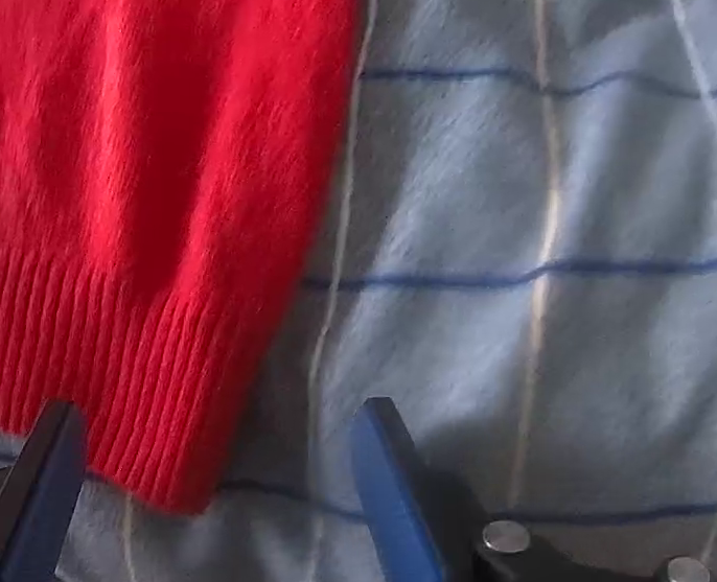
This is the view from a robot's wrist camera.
**Question:** Please compare the point at (32, 167) and the point at (74, 472) and say which is nearer to the camera. Use a full sentence.
**Answer:** The point at (32, 167) and the point at (74, 472) differ in depth, and the closer of them is the point at (74, 472).

**Question:** Between the point at (32, 167) and the point at (519, 533), how far is it? Reply in plain English.
**Answer:** Straight-line distance, the point at (519, 533) to the point at (32, 167): 137 mm.

**Question:** I want to know how far the point at (519, 533) is from the camera. Use a full sentence.
**Answer:** The z-distance from the camera to the point at (519, 533) is 83 mm.

